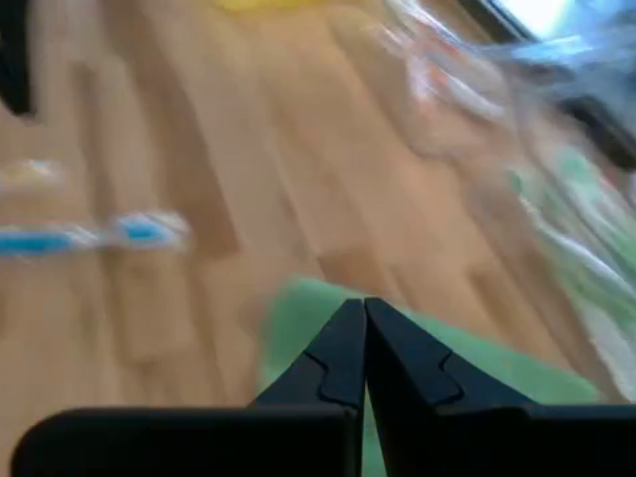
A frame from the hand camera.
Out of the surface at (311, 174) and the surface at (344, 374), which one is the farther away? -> the surface at (311, 174)
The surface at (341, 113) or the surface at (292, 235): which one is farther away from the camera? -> the surface at (341, 113)
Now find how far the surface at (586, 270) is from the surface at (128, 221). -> approx. 0.306 metres
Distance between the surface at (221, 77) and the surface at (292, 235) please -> approx. 0.175 metres
